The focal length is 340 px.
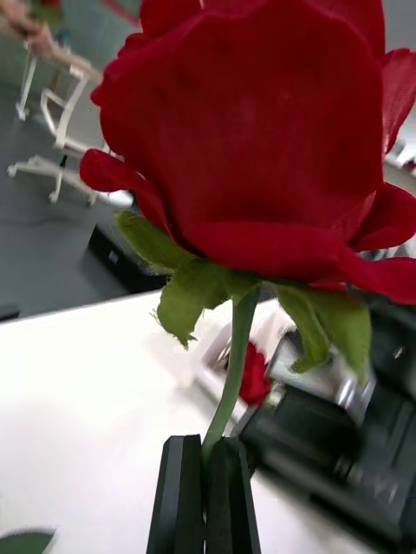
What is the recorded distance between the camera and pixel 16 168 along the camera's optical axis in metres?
2.896

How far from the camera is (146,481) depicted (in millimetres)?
397

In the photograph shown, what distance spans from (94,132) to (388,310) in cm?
310.9

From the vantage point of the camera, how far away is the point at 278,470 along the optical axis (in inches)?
7.88

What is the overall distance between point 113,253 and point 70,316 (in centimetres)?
178.9

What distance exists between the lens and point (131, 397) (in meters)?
0.492

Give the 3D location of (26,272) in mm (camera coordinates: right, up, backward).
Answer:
(-1002, 27, -1886)

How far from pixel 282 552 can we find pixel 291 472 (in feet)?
1.039

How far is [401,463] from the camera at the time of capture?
176mm

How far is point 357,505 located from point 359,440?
31mm

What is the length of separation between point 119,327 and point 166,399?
0.533 feet

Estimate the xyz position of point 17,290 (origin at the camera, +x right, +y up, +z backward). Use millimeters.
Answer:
(-968, -69, -1736)

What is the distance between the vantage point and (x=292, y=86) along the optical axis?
2.58 inches

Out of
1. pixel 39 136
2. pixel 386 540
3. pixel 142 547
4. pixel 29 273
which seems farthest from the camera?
pixel 39 136

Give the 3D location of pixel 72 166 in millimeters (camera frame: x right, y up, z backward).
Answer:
(-1404, 1164, -3552)

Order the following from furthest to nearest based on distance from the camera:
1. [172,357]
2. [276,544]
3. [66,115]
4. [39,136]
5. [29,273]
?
[39,136], [66,115], [29,273], [172,357], [276,544]

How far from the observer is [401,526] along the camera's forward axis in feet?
0.533

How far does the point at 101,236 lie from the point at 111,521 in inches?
85.98

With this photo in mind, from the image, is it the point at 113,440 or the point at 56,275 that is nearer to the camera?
the point at 113,440

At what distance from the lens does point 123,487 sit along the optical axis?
0.378 metres

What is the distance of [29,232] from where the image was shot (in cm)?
224.0

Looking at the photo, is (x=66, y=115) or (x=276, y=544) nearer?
(x=276, y=544)

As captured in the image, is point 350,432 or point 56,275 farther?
point 56,275
